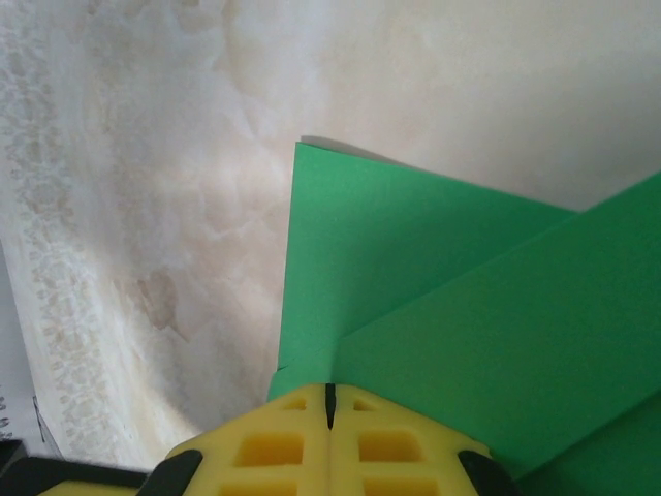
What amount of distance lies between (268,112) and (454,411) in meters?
0.074

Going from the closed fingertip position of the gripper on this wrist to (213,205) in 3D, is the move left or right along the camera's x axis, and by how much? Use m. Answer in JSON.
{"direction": "left", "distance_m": 0.035}

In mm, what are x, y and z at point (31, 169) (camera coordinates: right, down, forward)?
(-223, -62, 299)

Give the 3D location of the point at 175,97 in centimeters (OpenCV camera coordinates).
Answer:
(-4.8, -4.7, 12.3)

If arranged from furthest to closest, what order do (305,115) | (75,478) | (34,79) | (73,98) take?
(34,79)
(73,98)
(75,478)
(305,115)

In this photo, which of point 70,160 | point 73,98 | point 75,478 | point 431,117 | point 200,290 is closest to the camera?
point 431,117

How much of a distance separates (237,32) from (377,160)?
0.052 m

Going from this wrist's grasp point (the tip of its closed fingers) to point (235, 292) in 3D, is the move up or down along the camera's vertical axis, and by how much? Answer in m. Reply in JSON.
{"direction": "up", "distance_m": 0.023}

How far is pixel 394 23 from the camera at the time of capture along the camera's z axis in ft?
0.218

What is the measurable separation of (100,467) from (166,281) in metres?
0.065

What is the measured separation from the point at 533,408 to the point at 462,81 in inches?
1.99

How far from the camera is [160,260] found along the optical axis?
156 millimetres

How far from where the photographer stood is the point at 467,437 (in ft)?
0.222

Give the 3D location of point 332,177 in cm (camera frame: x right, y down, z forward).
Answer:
(0.0, -1.5, 8.2)

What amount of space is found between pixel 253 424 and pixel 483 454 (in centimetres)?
3.9

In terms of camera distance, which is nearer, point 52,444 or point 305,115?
point 305,115

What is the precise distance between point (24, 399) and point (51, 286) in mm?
404

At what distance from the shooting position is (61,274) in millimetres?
293

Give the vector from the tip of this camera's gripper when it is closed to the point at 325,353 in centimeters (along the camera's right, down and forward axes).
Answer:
(-0.2, -1.2, 0.1)

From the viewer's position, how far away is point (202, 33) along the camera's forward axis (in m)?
0.106

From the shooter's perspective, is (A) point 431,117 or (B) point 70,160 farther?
(B) point 70,160

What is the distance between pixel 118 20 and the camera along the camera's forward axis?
14.2 centimetres

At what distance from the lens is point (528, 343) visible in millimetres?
60

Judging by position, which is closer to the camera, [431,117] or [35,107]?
[431,117]

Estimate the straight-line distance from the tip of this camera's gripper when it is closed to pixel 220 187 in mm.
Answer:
66

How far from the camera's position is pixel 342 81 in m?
0.076

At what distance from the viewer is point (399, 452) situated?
7.3 cm
